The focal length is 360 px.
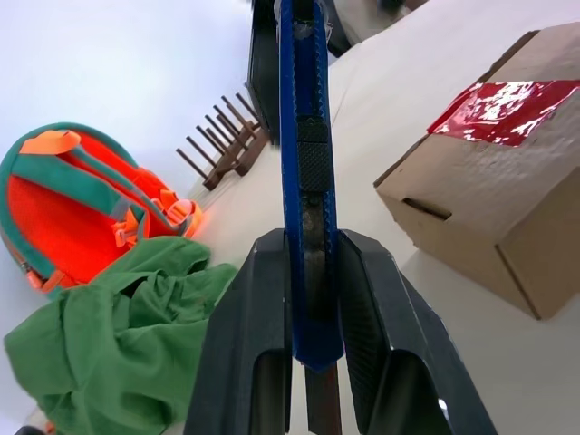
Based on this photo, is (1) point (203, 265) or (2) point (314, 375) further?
(1) point (203, 265)

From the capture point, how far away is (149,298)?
0.939 ft

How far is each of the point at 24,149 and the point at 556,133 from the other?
535mm

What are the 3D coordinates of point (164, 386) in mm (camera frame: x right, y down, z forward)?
(-86, 116, 245)

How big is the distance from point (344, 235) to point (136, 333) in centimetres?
22.8

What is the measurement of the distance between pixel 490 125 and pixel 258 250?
0.147 meters

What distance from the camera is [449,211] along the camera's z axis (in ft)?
0.513

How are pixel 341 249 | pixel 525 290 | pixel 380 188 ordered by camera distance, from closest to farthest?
pixel 341 249
pixel 525 290
pixel 380 188

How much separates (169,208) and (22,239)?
0.624ft

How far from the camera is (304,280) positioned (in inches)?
3.45

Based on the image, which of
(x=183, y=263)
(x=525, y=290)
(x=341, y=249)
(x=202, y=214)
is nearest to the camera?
(x=341, y=249)

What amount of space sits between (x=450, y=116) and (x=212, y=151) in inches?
25.34

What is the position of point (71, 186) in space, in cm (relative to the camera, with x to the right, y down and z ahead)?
(-28.2, -4.2, 45.8)

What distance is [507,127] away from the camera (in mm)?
161

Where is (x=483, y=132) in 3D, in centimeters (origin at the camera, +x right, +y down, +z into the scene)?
(9.3, -4.1, 17.1)

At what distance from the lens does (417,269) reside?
0.224 meters

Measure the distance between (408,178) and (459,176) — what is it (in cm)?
3.1

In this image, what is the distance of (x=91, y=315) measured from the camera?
0.281 meters

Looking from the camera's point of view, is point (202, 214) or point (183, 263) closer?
point (183, 263)

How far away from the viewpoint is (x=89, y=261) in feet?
1.583

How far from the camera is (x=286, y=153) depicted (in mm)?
96

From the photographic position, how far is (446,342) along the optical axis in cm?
6.1

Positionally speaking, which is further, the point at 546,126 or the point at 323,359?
the point at 546,126
